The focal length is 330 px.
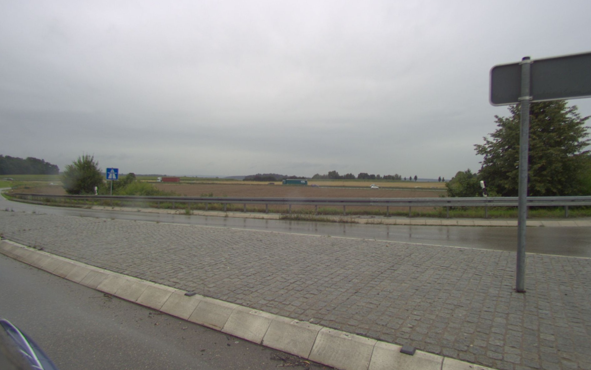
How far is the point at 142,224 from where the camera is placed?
34.6 ft

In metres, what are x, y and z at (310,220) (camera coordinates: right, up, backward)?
(0.59, -1.41, -13.40)

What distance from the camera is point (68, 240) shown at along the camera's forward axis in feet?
24.9

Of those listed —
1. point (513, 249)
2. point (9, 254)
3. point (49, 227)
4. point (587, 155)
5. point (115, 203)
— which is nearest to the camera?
point (9, 254)

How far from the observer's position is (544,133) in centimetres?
1538

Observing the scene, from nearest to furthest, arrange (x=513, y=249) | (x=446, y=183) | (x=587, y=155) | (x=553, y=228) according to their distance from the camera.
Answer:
1. (x=553, y=228)
2. (x=513, y=249)
3. (x=587, y=155)
4. (x=446, y=183)

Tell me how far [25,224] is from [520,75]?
13358 millimetres

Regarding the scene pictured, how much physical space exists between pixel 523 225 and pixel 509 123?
8.18 meters

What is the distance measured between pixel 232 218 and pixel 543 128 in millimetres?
15704

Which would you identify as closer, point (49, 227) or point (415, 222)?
point (49, 227)

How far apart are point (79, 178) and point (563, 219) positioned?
135ft

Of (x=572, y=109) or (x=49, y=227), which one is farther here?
(x=572, y=109)

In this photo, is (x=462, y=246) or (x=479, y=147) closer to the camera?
(x=462, y=246)

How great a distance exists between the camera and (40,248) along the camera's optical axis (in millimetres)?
6552

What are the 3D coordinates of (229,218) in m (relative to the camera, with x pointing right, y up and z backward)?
(-3.05, -1.48, -15.23)

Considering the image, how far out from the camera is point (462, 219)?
11.9 meters

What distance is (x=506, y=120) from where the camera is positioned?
56.8 feet

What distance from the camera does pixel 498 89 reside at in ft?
12.6

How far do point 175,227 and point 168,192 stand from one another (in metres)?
21.0

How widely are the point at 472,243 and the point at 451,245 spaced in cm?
72

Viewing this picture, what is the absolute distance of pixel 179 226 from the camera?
9810 millimetres

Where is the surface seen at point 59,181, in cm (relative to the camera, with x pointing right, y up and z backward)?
(-2556, 43, -3553)

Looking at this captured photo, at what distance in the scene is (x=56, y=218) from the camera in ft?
42.3
